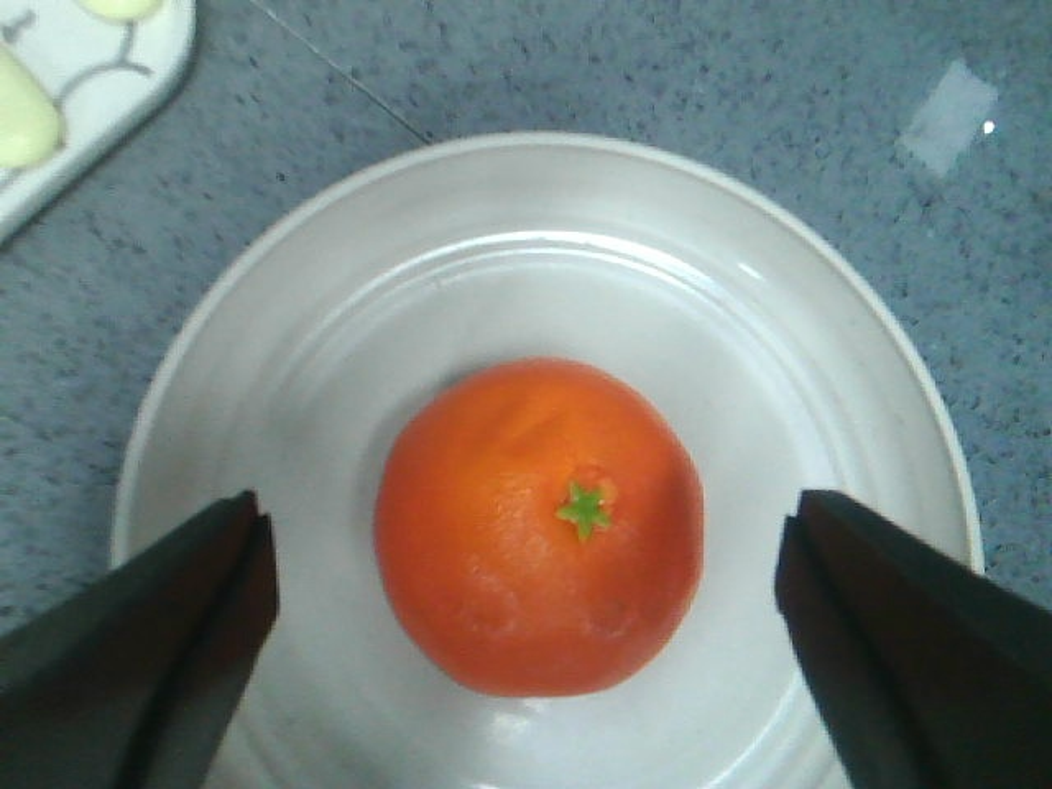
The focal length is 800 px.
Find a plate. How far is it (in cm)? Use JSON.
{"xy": [454, 258], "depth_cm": 21.2}
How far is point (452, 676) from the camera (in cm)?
15.7
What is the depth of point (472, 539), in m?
0.149
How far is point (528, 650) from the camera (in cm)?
14.8
